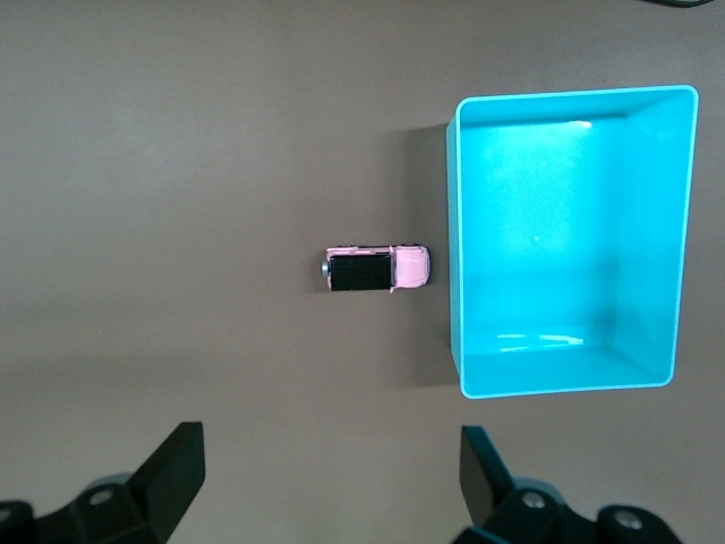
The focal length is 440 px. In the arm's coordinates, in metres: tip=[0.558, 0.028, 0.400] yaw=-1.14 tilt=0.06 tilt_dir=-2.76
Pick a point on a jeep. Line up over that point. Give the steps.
Jeep: at (376, 270)
Where the gripper would land: (353, 271)
Error right in the image ≈ 0.028 m
Error up in the image ≈ 0.000 m
Image right, in the arm's axes = (cos(yaw), sin(yaw)) = (cos(-1.14), sin(-1.14)) = (0.418, -0.909)
Image up, in the arm's axes = (-sin(yaw), cos(yaw)) = (0.909, 0.418)
Move = error right × image right + error up × image up = 0.028 × (0.418, -0.909) + 0.000 × (0.909, 0.418) = (0.012, -0.025) m
New position = tip + move = (0.558, 0.028) + (0.012, -0.025) = (0.570, 0.003) m
Length of the move = √(0.012² + (-0.025)²) = 0.028 m
Lined up before the move (within 0.02 m)? 0.028 ≥ 0.02, so no
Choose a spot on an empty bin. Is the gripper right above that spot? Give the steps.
Empty bin: at (455, 249)
Where the gripper would land: (353, 271)
Error right in the image ≈ 0.115 m
Error up in the image ≈ 0.027 m
Image right, in the arm's axes = (cos(yaw), sin(yaw)) = (cos(-1.14), sin(-1.14)) = (0.418, -0.909)
Image up, in the arm's axes = (-sin(yaw), cos(yaw)) = (0.909, 0.418)
Move = error right × image right + error up × image up = 0.115 × (0.418, -0.909) + 0.027 × (0.909, 0.418) = (0.073, -0.093) m
New position = tip + move = (0.558, 0.028) + (0.073, -0.093) = (0.631, -0.065) m
Length of the move = √(0.073² + (-0.093)²) = 0.118 m
Lined up (within 0.02 m)? 0.118 ≥ 0.02, so no
